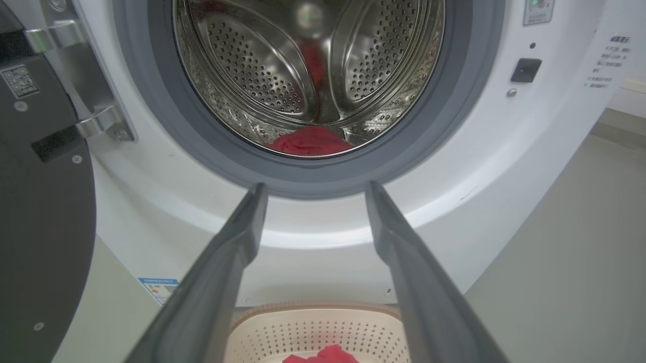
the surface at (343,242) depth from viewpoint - 14.3 inches
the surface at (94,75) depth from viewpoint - 8.7 inches
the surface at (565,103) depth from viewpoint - 9.1 inches
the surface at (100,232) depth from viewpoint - 13.0 inches
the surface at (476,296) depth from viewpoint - 21.1 inches
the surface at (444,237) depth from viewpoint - 14.1 inches
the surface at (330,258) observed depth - 15.1 inches
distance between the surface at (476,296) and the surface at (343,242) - 15.5 inches
